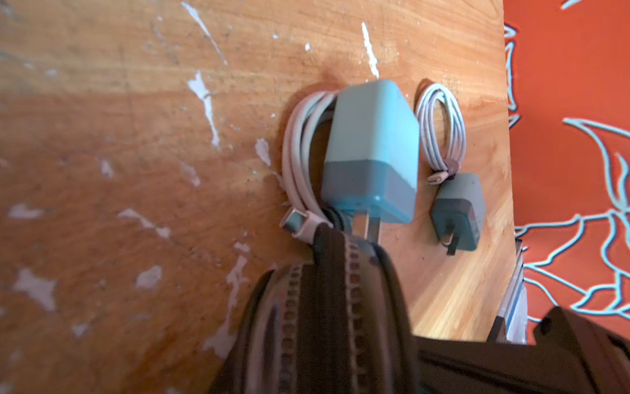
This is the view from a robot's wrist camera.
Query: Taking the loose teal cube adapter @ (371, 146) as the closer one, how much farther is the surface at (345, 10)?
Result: Along the viewing axis, the surface at (345, 10) lies beyond the loose teal cube adapter @ (371, 146) by 39 mm.
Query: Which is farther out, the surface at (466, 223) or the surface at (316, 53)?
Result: Given the surface at (466, 223) and the surface at (316, 53), the farther one from the lens is the surface at (466, 223).
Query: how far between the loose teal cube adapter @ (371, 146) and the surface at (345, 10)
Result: The distance from the loose teal cube adapter @ (371, 146) to the surface at (345, 10) is 82 mm.
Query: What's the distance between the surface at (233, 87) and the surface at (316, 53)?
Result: Going straight from the surface at (233, 87) to the surface at (316, 53) covers 47 mm.
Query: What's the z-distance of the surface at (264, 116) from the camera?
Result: The estimated depth of the surface at (264, 116) from the camera is 101 mm.
